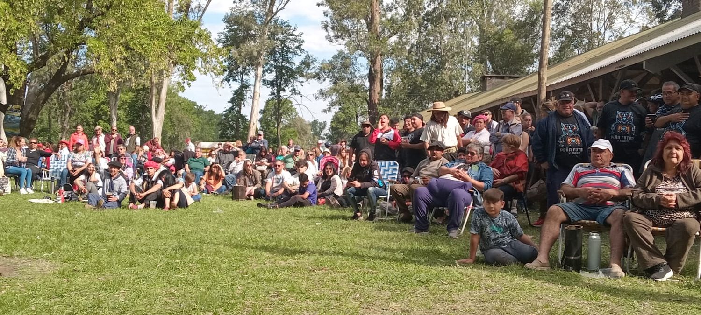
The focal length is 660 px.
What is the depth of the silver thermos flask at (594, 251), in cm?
525.0
